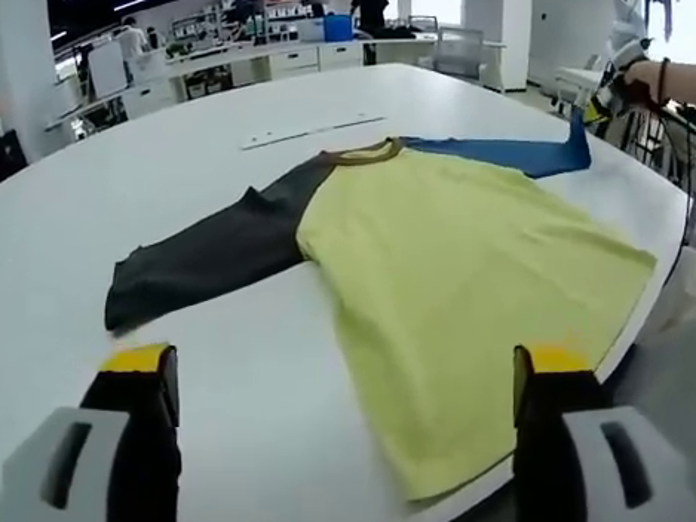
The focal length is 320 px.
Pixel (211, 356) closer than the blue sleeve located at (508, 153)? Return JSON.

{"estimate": true}

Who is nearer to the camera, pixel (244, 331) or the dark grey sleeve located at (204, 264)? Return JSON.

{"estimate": "pixel (244, 331)"}

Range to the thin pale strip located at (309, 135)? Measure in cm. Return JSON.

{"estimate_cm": 53.4}

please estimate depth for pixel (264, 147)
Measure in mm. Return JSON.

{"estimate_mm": 505}

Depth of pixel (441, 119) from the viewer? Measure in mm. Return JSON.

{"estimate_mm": 578}

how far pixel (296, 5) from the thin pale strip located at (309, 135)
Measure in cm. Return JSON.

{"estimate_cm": 616.9}

